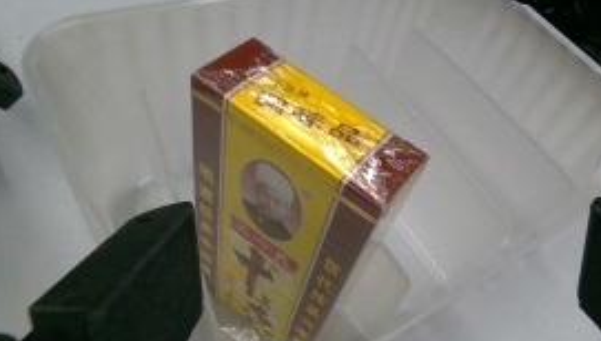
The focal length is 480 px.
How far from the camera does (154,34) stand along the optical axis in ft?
0.66

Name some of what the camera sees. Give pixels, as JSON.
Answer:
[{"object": "clear plastic tray", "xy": [502, 16]}]

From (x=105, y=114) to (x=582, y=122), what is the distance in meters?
0.23

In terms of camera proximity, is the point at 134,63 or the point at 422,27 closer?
the point at 134,63

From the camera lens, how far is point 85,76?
195 mm

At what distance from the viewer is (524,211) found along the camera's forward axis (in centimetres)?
25.1

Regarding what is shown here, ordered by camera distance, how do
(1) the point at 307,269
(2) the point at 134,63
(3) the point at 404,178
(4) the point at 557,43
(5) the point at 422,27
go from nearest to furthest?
(3) the point at 404,178 → (1) the point at 307,269 → (2) the point at 134,63 → (4) the point at 557,43 → (5) the point at 422,27

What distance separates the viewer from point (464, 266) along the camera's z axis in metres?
0.25

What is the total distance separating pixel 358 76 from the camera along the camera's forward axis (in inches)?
10.58

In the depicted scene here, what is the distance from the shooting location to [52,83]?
0.18 meters

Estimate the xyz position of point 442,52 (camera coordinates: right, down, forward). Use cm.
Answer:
(8.1, -6.8, 27.1)

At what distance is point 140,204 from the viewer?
0.800ft

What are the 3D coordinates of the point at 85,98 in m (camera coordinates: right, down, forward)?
(-0.083, -0.028, 0.198)

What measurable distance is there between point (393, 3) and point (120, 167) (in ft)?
0.54

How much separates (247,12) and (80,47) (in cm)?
6.9

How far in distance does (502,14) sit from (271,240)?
0.20 meters

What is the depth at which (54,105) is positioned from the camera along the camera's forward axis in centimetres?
17.0

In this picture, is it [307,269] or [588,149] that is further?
[588,149]
